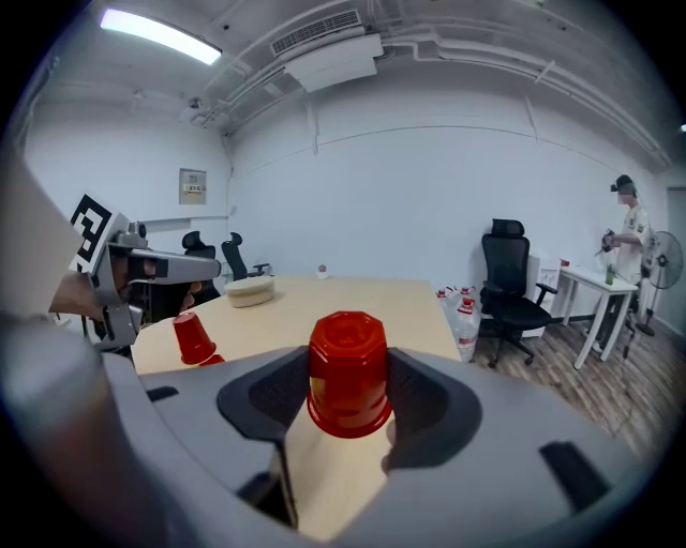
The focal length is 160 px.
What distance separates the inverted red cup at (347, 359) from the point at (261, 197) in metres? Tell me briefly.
They're about 2.67 metres apart.

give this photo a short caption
gripper holding a red cup over a table

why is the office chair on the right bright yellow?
it isn't yellow, the office chair on the right is black.

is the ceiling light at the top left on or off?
switched on

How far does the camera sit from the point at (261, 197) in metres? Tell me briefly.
I'd say 2.11 metres.

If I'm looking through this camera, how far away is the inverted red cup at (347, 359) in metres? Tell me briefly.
Somewhere near 0.08 metres.

